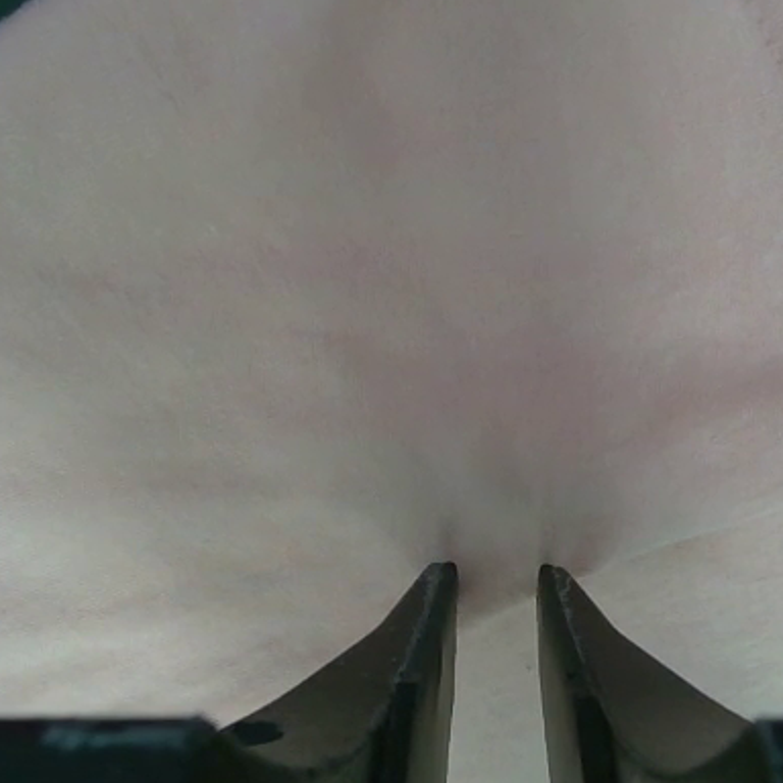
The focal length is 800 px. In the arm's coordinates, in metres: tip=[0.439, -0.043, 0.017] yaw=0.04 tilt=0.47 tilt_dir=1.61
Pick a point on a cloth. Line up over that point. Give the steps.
Cloth: at (262, 300)
Where the gripper would land: (494, 576)
Error right in the image ≈ -0.037 m
Error up in the image ≈ 0.053 m
Image right, in the arm's axes = (cos(yaw), sin(yaw)) = (cos(0.04), sin(0.04)) = (0.999, 0.040)
Image up, in the arm's axes = (-sin(yaw), cos(yaw)) = (-0.040, 0.999)
Move = error right · image right + error up · image up = -0.037 · (0.999, 0.040) + 0.053 · (-0.040, 0.999) = (-0.039, 0.051) m
New position = tip + move = (0.439, -0.043) + (-0.039, 0.051) = (0.400, 0.008) m
Length of the move = √((-0.039)² + 0.051²) = 0.064 m
Lined up already (within 0.02 m)? 0.064 ≥ 0.02, so no
